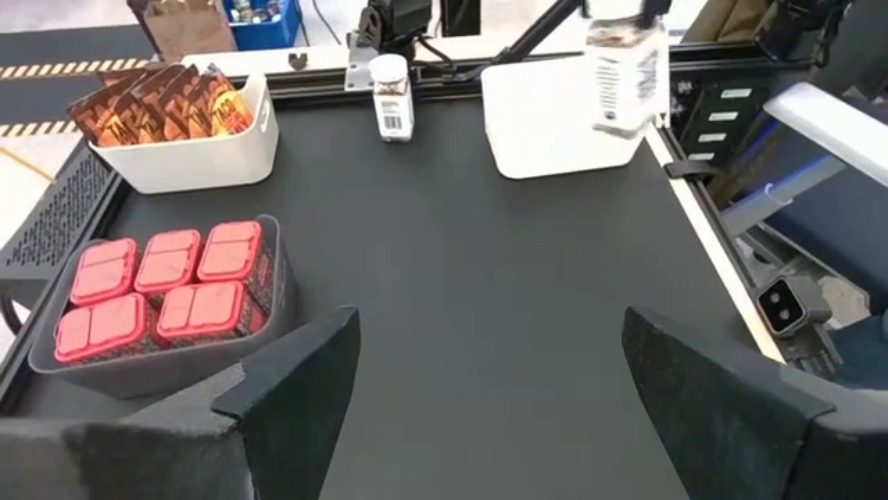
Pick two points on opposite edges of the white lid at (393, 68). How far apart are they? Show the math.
Real size: about 4.6 cm
Opposite edges: (369, 68), (407, 68)
Size in pixels = 407 - 369 = 38 px
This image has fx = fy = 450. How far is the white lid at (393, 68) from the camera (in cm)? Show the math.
Distance = focal length * real size / size in pixels = 450 * 4.6 / 38 = 54.5 cm
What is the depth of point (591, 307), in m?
0.46
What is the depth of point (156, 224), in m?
0.55
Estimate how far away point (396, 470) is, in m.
0.37
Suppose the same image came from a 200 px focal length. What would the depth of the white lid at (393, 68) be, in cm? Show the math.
Distance = focal length * real size / size in pixels = 200 * 4.6 / 38 = 24.2 cm
